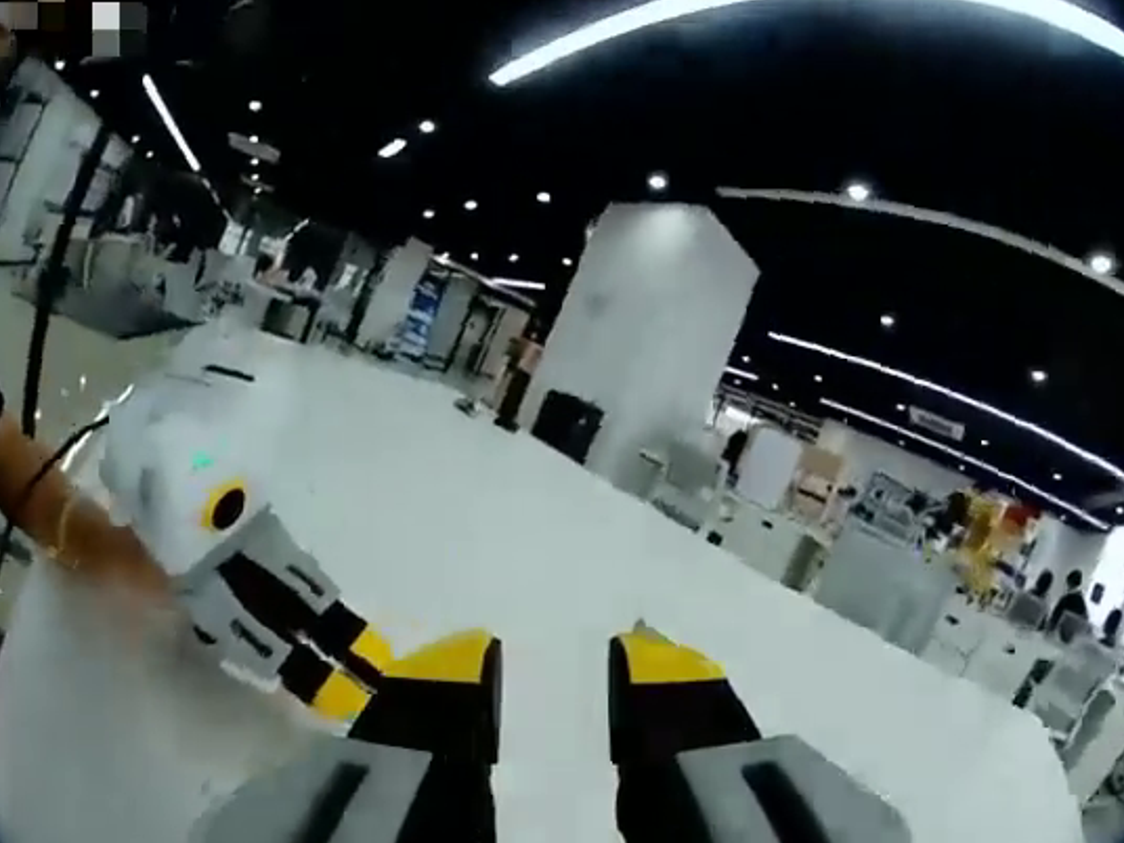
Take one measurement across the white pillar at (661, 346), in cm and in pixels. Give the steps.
Real span ~ 139.7 cm
Opposite edges: (563, 309), (722, 370)
Apparent span = sqrt((722 - 563)**2 + (370 - 309)**2) = 170 px
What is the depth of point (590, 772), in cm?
24.2
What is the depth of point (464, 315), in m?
5.881
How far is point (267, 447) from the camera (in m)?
0.547
